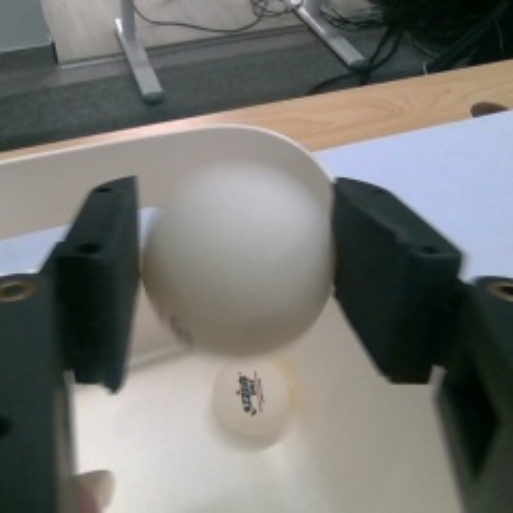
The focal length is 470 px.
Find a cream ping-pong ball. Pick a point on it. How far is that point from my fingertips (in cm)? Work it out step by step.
Where the fingertips would meet: at (225, 236), depth ≈ 10.8 cm
Cream ping-pong ball: at (238, 255), depth ≈ 9.6 cm
Ahead = object depth - fingertip depth = 9.6 - 10.8 = -1.2 cm
Right of the fingertips ≈ 0.2 cm
Down from the fingertips ≈ 0.4 cm
Straight-line distance = √(ahead² + right² + down²) = √((-1.2)² + 0.2² + 0.4²) = 1.3 cm
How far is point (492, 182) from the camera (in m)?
0.386
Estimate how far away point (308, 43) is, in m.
1.859
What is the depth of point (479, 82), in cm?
52.1
